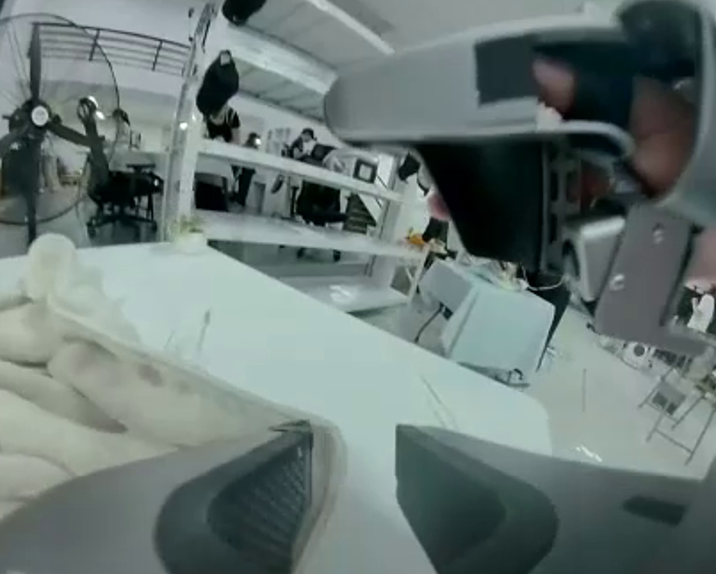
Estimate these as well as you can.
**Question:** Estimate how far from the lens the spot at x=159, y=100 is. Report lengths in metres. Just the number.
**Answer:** 4.45

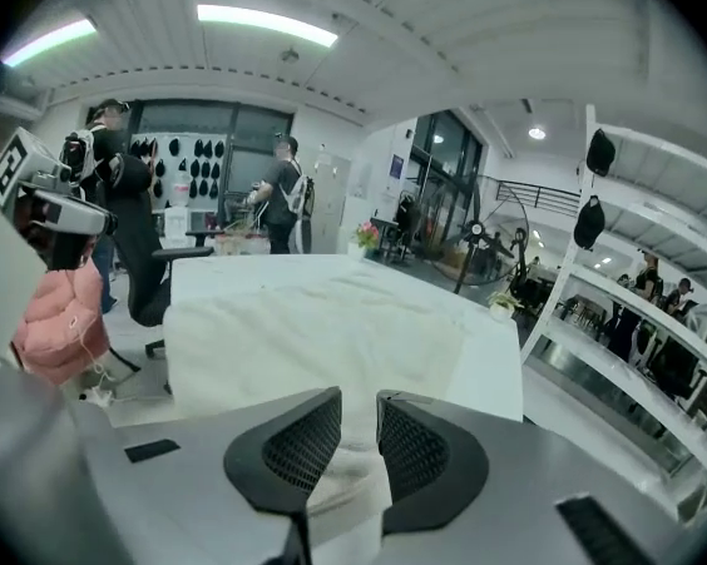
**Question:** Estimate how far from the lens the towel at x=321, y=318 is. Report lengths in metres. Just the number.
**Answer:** 0.29

